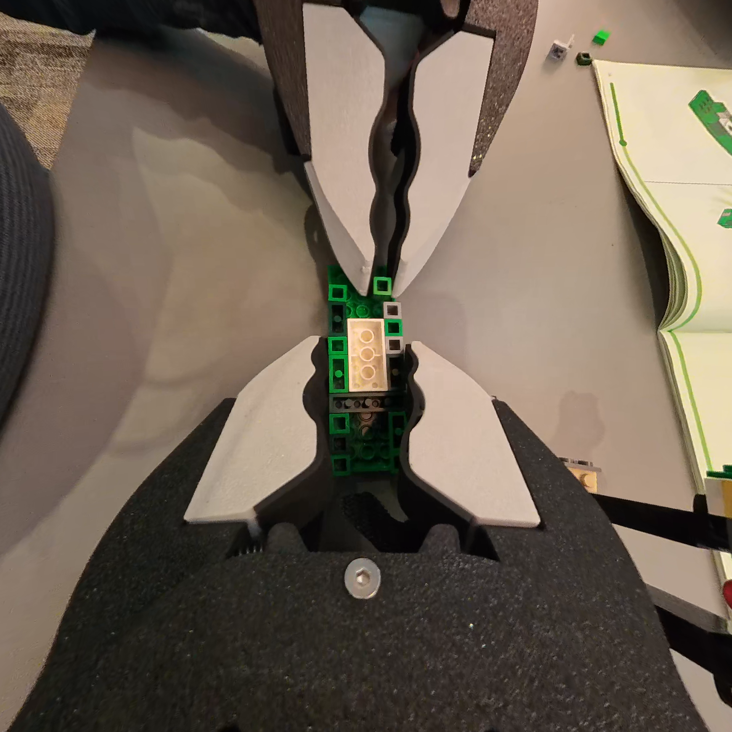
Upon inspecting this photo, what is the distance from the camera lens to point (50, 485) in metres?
0.128

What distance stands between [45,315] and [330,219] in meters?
0.145

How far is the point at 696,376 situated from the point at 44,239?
0.325m

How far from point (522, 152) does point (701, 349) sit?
145 millimetres

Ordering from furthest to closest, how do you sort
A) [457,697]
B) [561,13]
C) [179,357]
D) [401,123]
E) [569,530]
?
1. [561,13]
2. [179,357]
3. [401,123]
4. [569,530]
5. [457,697]

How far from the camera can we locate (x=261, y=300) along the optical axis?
154 millimetres

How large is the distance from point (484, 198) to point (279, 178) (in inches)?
4.61

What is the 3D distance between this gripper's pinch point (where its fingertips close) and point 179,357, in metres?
0.088

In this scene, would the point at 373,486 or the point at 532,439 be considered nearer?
the point at 532,439

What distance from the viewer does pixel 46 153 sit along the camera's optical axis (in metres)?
0.955

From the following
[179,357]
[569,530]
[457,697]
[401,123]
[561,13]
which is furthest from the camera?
[561,13]

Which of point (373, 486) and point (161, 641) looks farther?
point (373, 486)

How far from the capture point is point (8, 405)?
13.6 cm

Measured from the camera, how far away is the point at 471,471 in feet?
0.234

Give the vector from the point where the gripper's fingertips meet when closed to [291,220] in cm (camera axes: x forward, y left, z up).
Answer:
(2.3, 4.1, 6.9)

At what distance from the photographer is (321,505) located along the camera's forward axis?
0.078 meters

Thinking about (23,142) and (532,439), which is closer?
(532,439)

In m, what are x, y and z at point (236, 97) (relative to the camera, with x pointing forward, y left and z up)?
(0.185, 0.078, 0.162)

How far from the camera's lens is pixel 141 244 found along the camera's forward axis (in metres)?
0.159

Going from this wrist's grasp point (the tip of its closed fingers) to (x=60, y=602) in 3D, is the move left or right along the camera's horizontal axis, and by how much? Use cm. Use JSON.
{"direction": "left", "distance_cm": 11.8}

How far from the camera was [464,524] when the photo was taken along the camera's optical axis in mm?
63

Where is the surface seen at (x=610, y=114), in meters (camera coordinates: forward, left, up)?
(0.194, -0.154, 0.159)

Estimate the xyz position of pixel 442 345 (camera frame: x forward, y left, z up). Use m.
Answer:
(0.153, -0.038, 0.010)

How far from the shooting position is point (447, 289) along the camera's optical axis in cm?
16.1

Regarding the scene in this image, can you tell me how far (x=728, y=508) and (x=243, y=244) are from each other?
0.196 metres

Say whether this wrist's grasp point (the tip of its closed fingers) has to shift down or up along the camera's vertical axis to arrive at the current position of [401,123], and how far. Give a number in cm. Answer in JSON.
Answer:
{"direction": "up", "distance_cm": 8.6}

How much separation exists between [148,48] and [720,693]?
1.185 feet
